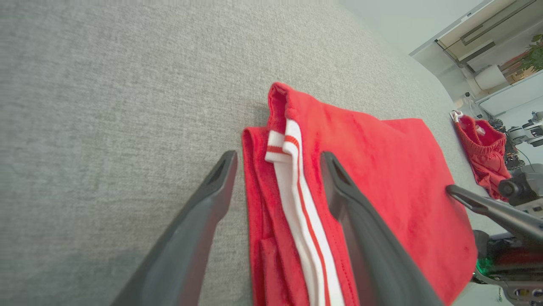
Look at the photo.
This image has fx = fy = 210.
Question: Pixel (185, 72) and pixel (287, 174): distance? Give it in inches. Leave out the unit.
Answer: 3.2

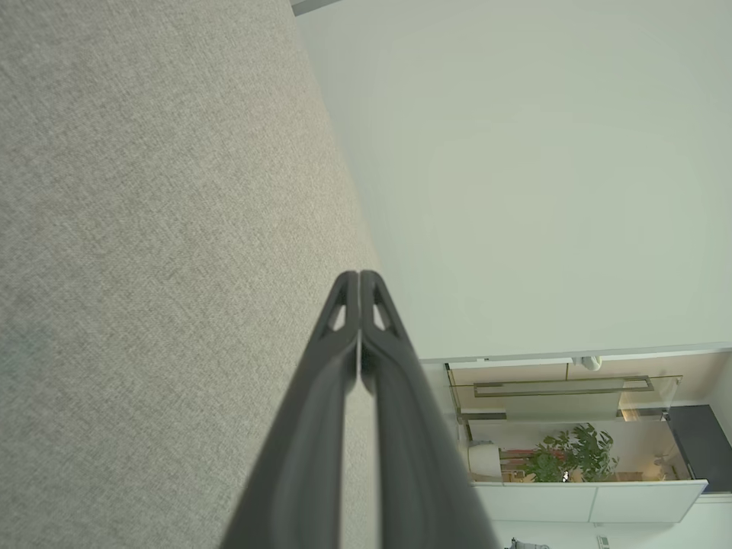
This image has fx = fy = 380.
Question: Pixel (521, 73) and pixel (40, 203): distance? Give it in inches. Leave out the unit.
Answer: 28.1

